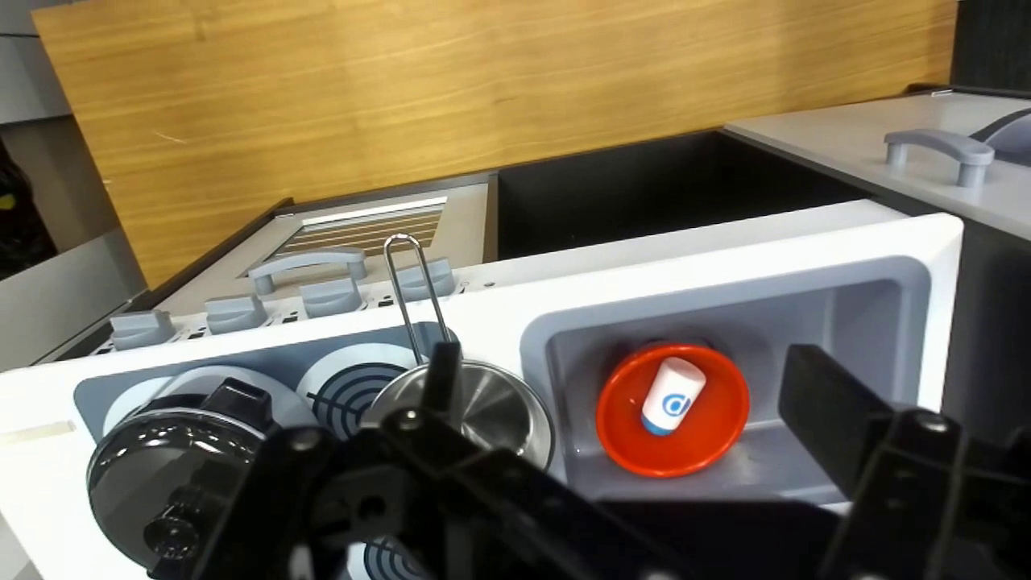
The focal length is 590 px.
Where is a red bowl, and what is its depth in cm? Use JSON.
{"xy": [656, 456], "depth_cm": 44.5}
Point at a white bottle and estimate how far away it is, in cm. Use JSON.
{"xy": [678, 383], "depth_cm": 42.8}
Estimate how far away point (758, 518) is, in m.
0.092
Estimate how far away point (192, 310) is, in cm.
47.7
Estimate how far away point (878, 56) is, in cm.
78.3
